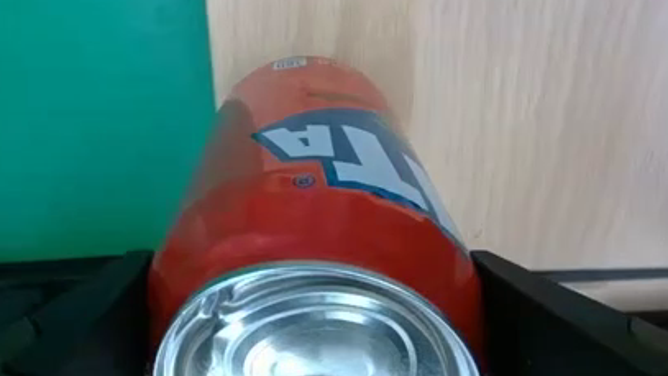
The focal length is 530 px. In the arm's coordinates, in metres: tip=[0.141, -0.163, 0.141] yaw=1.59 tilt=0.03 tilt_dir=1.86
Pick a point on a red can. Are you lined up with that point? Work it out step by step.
Red can: at (311, 189)
Spot straight below the gripper: (311, 277)
Error right in the image ≈ -0.003 m
Error up in the image ≈ 0.025 m
Image right, in the arm's axes = (cos(yaw), sin(yaw)) = (cos(1.59), sin(1.59)) = (-0.019, 1.000)
Image up, in the arm's axes = (-sin(yaw), cos(yaw)) = (-1.000, -0.019)
Move = error right × image right + error up × image up = -0.003 × (-0.019, 1.000) + 0.025 × (-1.000, -0.019) = (-0.025, -0.003) m
Goal = tip + move = (0.141, -0.163) + (-0.025, -0.003) = (0.116, -0.166) m
Length of the move = √((-0.025)² + (-0.003)²) = 0.025 m
Lined up (within 0.02 m)? 0.025 ≥ 0.02, so no
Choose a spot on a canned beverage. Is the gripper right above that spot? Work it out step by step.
Canned beverage: at (314, 276)
Spot straight below the gripper: (311, 277)
Error right in the image ≈ -0.004 m
Error up in the image ≈ 0.016 m
Image right, in the arm's axes = (cos(yaw), sin(yaw)) = (cos(1.59), sin(1.59)) = (-0.019, 1.000)
Image up, in the arm's axes = (-sin(yaw), cos(yaw)) = (-1.000, -0.019)
Move = error right × image right + error up × image up = -0.004 × (-0.019, 1.000) + 0.016 × (-1.000, -0.019) = (-0.016, -0.004) m
Goal = tip + move = (0.141, -0.163) + (-0.016, -0.004) = (0.125, -0.167) m
Length of the move = √((-0.016)² + (-0.004)²) = 0.016 m
Lined up (within 0.02 m)? 0.016 < 0.02, so yes
